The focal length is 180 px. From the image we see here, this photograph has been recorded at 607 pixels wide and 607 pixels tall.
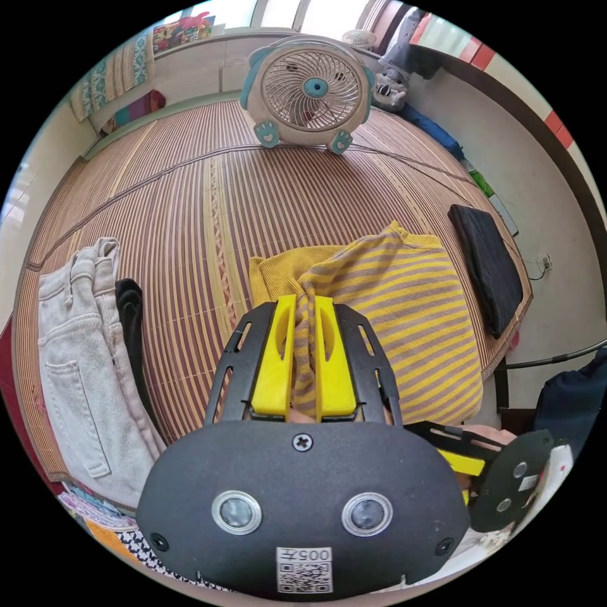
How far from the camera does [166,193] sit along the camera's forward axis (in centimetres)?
23.2

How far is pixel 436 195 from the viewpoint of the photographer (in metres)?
0.371

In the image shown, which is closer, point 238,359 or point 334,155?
point 238,359

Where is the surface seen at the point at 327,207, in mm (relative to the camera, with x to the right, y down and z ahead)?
(37, -170, 274)

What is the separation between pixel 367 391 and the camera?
6.9cm

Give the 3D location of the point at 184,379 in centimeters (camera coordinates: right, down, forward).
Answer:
(-14.5, 8.4, 17.3)

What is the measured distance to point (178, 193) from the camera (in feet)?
0.765

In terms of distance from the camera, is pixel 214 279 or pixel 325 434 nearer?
pixel 325 434

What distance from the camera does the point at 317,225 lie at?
259 mm

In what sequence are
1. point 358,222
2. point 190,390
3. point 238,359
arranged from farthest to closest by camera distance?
point 358,222, point 190,390, point 238,359

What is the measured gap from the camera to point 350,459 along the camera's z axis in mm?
42

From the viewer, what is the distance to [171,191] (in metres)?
0.233

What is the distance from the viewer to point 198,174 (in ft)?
0.823

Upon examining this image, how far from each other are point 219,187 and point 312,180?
0.170 m

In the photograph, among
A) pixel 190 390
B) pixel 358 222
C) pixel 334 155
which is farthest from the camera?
pixel 334 155

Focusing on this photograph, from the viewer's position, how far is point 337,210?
276mm

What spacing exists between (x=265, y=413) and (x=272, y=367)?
21 millimetres

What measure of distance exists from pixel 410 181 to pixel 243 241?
459 millimetres

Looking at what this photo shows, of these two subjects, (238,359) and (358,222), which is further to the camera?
(358,222)

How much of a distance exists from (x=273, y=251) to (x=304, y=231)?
6.0cm

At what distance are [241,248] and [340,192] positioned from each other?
0.215 m

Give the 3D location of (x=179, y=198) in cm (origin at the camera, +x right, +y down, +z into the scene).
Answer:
(-22.4, -19.3, 23.0)

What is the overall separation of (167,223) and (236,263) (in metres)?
0.152
